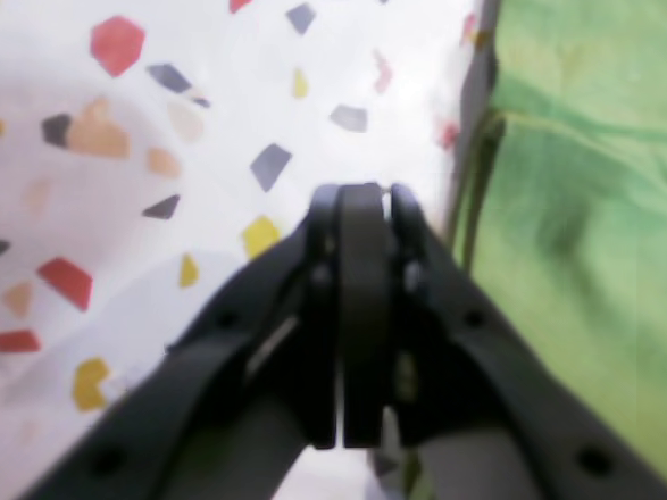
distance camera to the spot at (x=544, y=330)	17.9 centimeters.
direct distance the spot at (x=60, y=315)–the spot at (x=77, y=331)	0.6 centimeters.
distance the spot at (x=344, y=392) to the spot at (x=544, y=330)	10.3 centimeters.
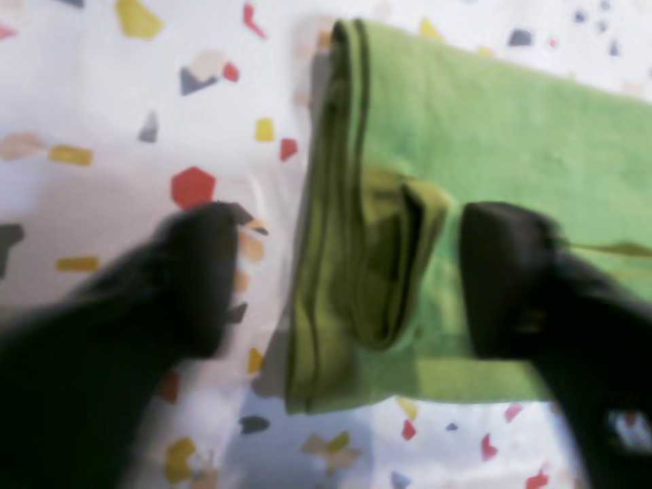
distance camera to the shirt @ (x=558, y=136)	13.5 centimeters.
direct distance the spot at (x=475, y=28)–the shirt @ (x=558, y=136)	5.4 centimeters.
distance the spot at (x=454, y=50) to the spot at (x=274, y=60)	6.5 centimeters.
